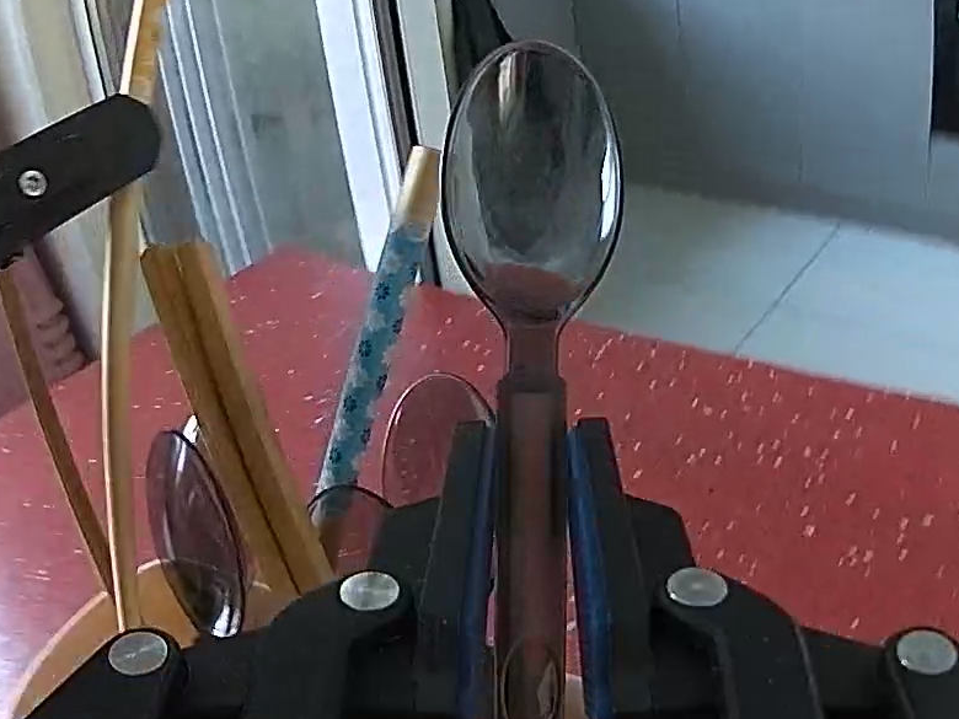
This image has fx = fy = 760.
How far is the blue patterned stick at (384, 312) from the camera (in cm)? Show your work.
Real size ≈ 7.0 cm
Edges: (335, 486), (431, 150)
Size in pixels = √((431 − 335)² + (486 − 150)²) = 349 px
Depth = focal length × real size / size in pixels = 760 × 7.0 / 349 = 15.2 cm
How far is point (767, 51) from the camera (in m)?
1.744
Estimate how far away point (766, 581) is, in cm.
29.0
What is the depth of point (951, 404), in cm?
37.3
